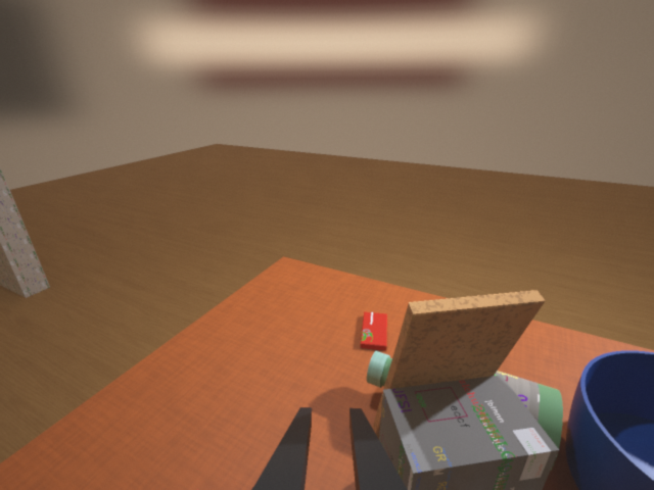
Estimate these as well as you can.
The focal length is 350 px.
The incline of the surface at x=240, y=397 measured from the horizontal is 0°.
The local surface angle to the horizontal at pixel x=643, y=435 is 0°.
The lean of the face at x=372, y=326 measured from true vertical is 90°.
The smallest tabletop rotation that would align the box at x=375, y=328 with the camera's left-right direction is 81°.
